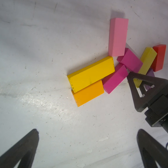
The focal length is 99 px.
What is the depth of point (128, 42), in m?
0.205
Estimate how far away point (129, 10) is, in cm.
18.2
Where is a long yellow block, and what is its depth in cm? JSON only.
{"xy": [90, 74], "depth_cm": 17.6}
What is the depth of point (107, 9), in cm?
16.5
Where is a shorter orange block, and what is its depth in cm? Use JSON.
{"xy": [87, 93], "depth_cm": 18.5}
